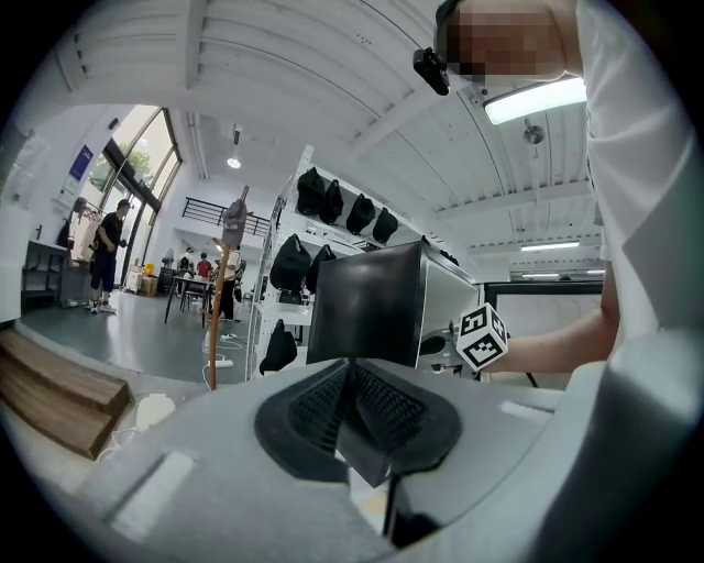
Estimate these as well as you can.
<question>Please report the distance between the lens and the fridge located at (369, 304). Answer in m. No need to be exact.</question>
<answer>0.3 metres</answer>
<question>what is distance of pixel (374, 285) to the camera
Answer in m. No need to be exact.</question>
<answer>0.3 metres</answer>
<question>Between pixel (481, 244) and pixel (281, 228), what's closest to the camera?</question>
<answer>pixel (281, 228)</answer>
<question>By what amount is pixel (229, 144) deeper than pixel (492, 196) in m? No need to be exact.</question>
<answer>1.3 metres</answer>
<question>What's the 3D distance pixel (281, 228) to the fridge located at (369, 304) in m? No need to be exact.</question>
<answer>0.7 metres</answer>
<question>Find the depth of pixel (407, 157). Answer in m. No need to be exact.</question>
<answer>1.8 metres</answer>
